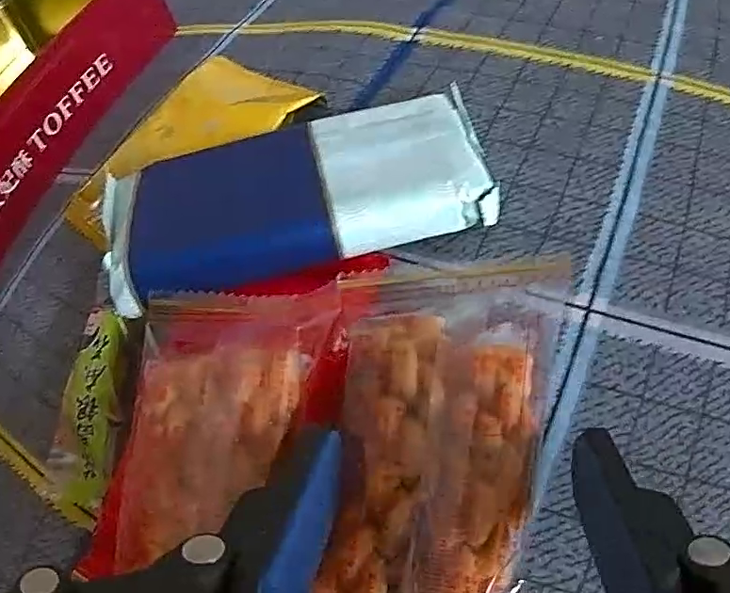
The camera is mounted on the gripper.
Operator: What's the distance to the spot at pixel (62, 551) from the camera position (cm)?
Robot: ~14.5 centimetres
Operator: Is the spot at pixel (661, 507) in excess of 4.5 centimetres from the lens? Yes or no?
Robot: Yes
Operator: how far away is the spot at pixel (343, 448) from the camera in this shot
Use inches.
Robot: ~4.7 inches
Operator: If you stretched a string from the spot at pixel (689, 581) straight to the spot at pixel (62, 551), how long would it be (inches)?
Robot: ~6.4 inches
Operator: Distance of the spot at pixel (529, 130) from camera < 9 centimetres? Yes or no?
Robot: No
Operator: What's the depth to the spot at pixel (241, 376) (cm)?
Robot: ~12.2 centimetres
